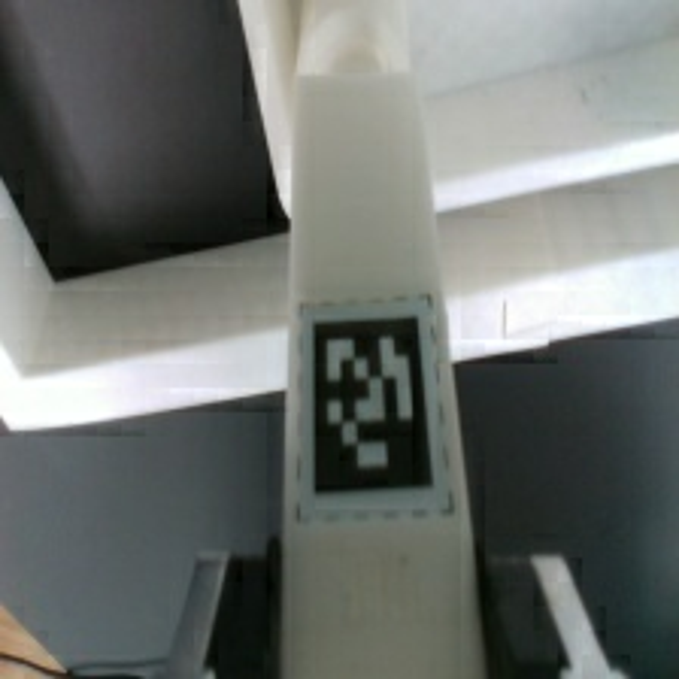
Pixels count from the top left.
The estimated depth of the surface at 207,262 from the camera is 19.9 cm.
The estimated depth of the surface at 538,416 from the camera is 24.5 cm.
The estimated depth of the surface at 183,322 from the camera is 18.9 cm.
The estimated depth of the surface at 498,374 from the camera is 23.1 cm.
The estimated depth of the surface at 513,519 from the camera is 29.2 cm.
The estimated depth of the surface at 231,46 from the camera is 16.0 cm.
